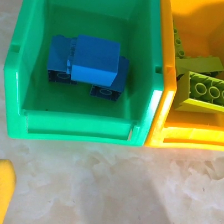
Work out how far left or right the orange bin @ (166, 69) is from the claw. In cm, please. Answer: Looks like 3.6 cm right.
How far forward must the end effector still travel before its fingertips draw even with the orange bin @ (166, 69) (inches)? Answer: Close to 4.1 in.
